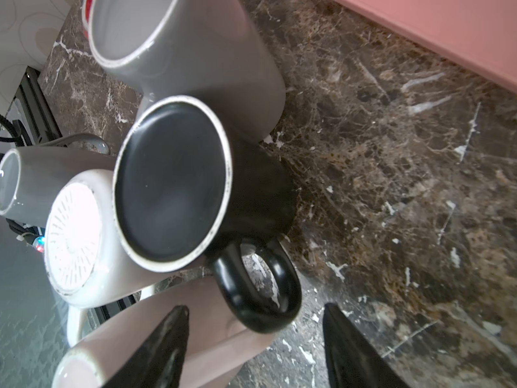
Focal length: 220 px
(1) answer left or right: which way must the black mug seen at <173, 181> move to be horizontally centred in the image?
Solution: right
(2) The pink mug seen at <206, 322>: move left or right to align with the gripper?
Solution: right
(3) With the pink mug seen at <206, 322> as the reference, is the black mug seen at <173, 181> down or up on screen?
Solution: up
